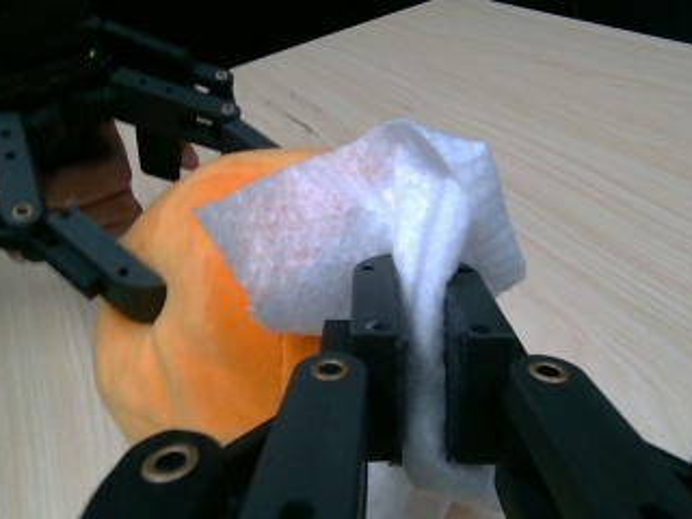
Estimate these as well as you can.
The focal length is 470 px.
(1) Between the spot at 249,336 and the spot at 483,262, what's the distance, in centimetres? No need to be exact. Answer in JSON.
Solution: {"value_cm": 6}
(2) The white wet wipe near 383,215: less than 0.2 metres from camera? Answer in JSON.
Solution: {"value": true}
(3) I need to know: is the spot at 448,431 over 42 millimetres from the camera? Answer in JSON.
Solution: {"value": true}
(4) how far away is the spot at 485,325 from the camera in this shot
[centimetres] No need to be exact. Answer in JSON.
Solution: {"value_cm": 7}
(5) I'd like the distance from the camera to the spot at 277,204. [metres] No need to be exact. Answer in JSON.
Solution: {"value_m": 0.11}
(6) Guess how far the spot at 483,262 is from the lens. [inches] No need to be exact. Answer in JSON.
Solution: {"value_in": 4}
